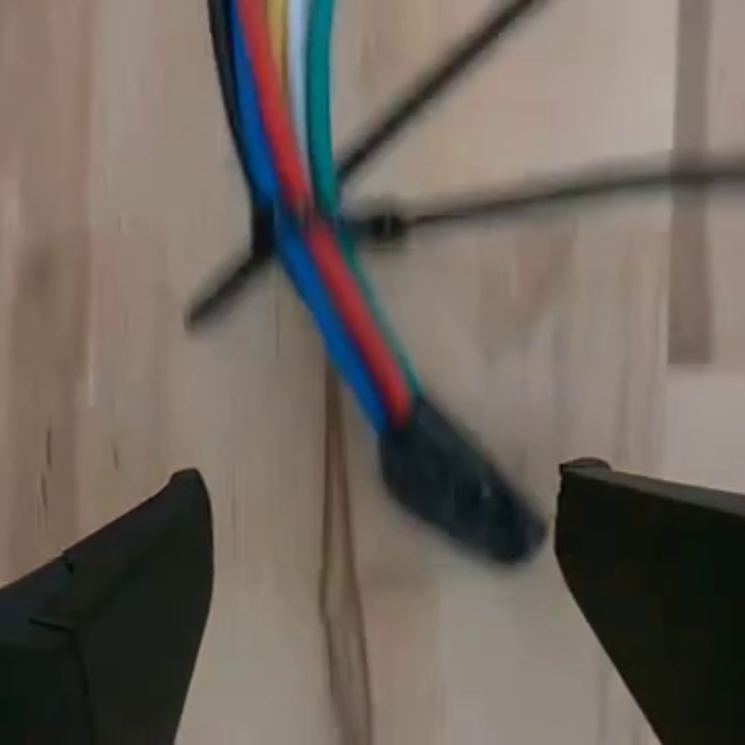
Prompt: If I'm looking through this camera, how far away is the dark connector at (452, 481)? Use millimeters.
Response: 135 millimeters

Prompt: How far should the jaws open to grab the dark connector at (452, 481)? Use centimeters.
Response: 2 centimeters

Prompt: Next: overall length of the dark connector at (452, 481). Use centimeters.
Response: 4 centimeters

